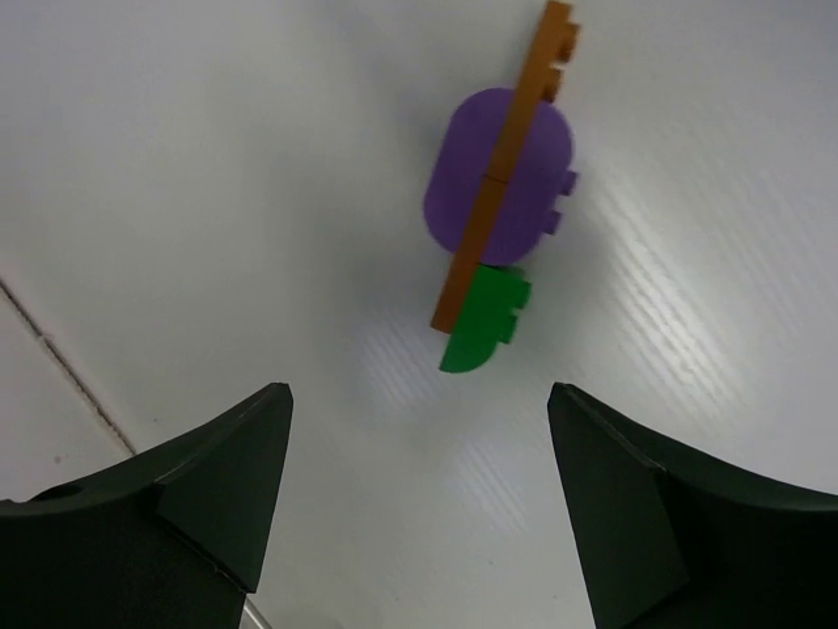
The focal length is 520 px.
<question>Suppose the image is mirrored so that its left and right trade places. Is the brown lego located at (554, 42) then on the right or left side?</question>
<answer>Left.</answer>
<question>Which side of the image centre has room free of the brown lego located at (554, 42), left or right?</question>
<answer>Left.</answer>
